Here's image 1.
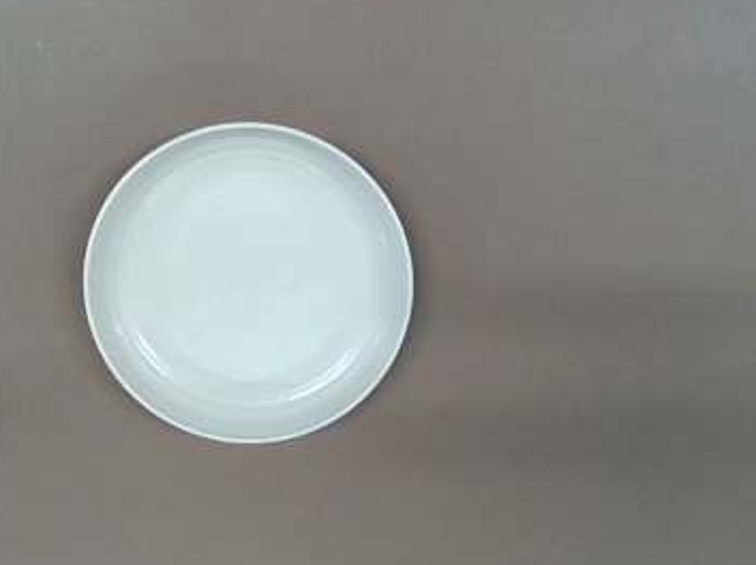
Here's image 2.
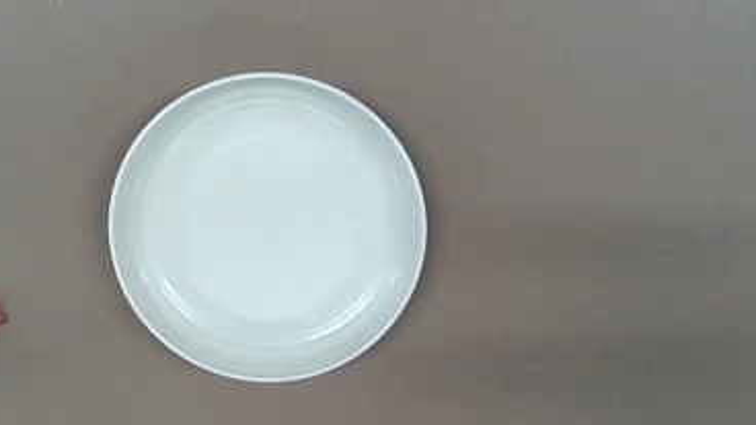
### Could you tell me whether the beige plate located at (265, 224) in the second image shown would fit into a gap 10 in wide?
yes

